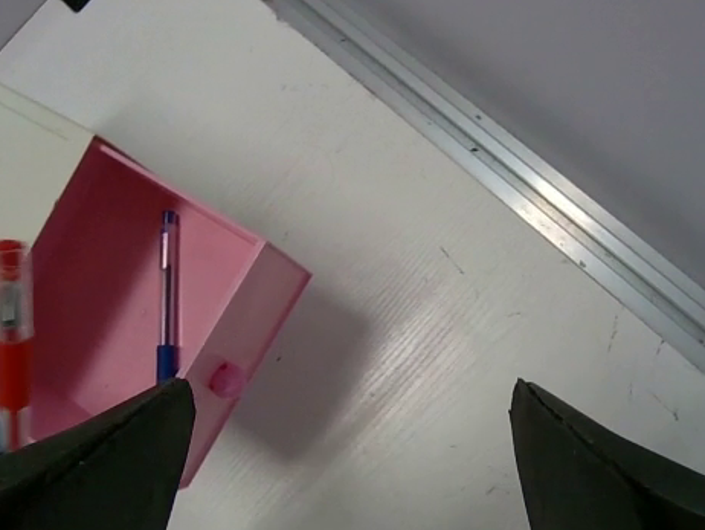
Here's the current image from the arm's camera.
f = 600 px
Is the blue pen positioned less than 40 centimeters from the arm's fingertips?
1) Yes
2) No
1)

